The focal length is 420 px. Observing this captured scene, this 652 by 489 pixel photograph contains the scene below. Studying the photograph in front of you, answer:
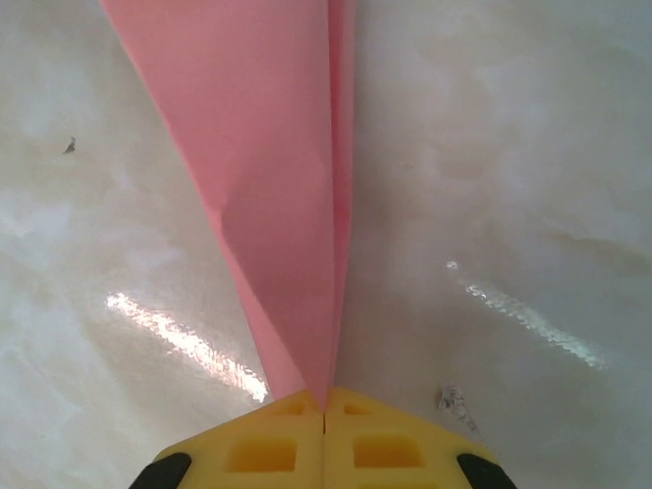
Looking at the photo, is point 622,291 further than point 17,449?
No

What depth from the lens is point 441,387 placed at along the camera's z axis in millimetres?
97

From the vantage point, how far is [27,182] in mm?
106

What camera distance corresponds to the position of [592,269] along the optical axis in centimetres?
9.1

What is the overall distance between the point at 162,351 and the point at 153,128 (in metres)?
0.06

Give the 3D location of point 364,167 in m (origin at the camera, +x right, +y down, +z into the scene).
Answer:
(0.009, -0.017, 0.095)

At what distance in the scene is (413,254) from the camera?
3.74 inches

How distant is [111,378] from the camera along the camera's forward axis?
107mm

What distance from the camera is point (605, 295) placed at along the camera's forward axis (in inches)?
3.57

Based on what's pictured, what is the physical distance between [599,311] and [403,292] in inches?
1.69

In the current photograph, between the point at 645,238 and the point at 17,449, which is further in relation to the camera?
the point at 17,449

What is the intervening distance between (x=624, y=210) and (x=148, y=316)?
11.3 centimetres

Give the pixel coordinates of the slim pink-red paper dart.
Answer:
[281, 183]

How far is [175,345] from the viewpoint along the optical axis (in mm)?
104

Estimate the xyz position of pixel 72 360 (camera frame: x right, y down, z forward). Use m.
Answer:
(-0.067, 0.031, 0.108)

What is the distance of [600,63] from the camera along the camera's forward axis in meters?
0.09

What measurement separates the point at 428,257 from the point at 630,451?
2.47 inches
